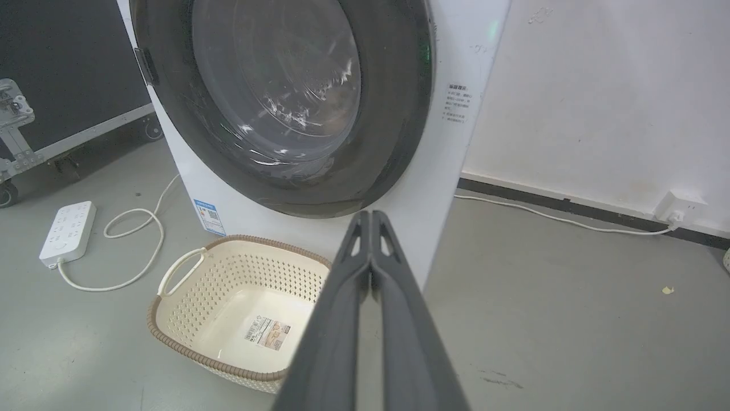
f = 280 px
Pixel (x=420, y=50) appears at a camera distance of 283 mm.
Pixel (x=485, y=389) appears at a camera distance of 521 mm.
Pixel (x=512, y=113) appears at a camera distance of 820 mm.
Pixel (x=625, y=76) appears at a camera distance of 679 mm.
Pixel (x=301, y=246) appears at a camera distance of 648 mm.
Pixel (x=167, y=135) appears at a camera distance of 589 mm.
